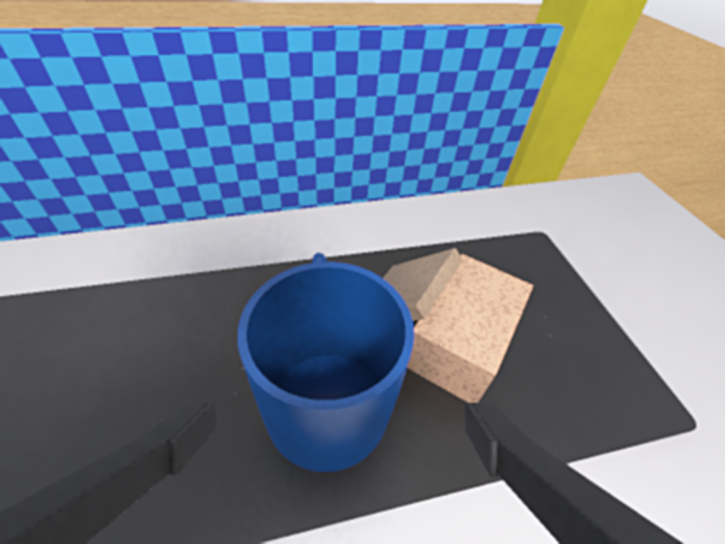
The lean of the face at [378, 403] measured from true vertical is 0 deg.
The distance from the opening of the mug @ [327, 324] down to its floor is 0.106 meters.
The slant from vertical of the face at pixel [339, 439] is 1 deg.
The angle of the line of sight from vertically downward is 43 deg.
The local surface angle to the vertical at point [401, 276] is 44 deg.
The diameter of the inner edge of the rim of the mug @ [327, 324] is 0.089 meters.
